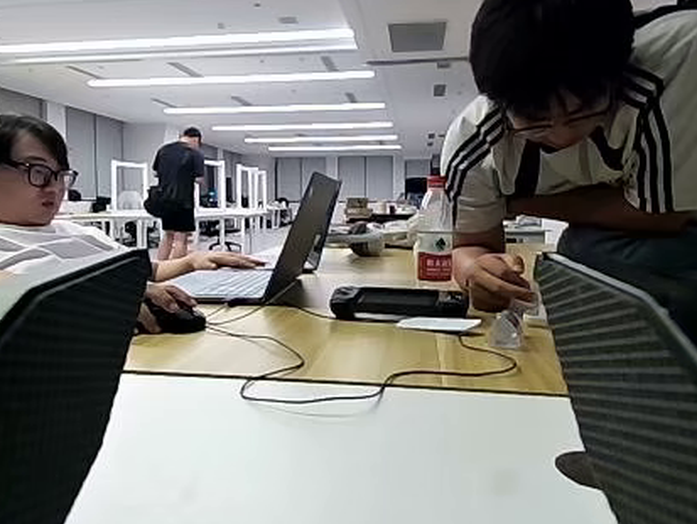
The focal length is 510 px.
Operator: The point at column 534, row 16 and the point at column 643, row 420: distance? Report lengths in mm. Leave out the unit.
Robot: 699
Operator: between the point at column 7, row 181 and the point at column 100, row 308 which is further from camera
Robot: point at column 7, row 181
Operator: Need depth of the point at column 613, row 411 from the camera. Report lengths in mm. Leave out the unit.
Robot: 74
